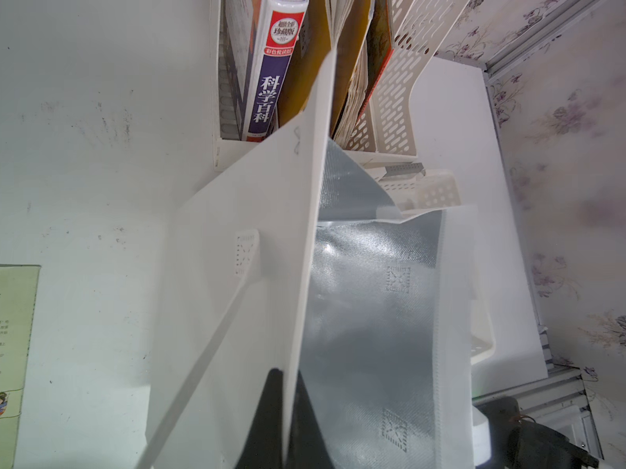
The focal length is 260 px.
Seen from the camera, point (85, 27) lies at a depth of 359mm.
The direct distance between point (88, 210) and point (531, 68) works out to 1016mm.
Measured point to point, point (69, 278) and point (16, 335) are 77mm apart.
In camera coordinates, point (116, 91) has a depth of 362mm.
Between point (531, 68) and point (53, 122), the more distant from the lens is point (531, 68).
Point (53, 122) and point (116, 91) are 92mm apart.
